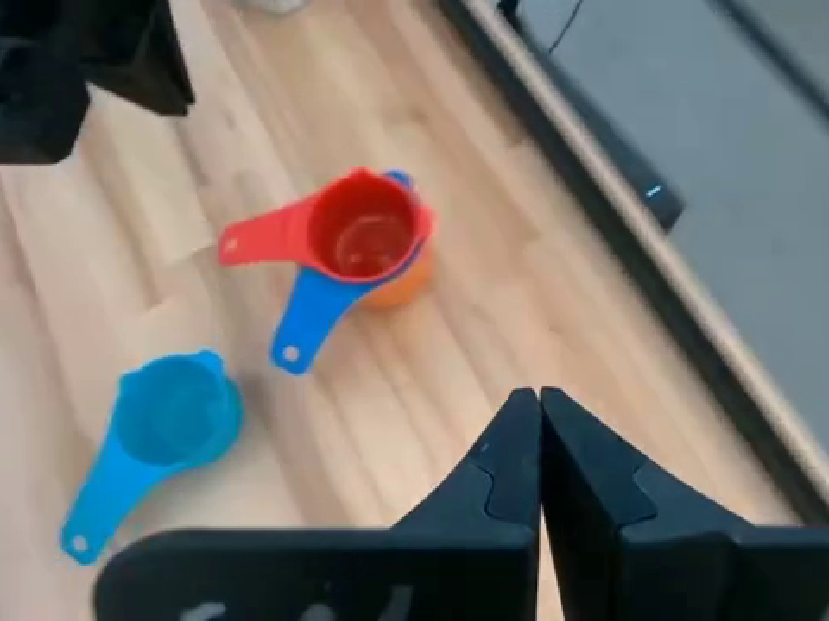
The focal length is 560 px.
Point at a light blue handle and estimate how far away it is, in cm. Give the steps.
Pixel: (123, 476)
Edges: (79, 562), (137, 460)
Apparent span = sqrt((137 - 79)^2 + (562 - 460)^2) = 117 px
Physical span ≈ 7.0 cm
Distance = focal length * physical span / apparent span = 560 * 7.0 / 117 = 33.5 cm
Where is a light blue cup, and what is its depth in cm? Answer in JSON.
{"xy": [177, 414], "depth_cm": 37.7}
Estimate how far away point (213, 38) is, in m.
0.490
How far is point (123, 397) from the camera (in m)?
0.347
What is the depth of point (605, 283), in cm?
40.9
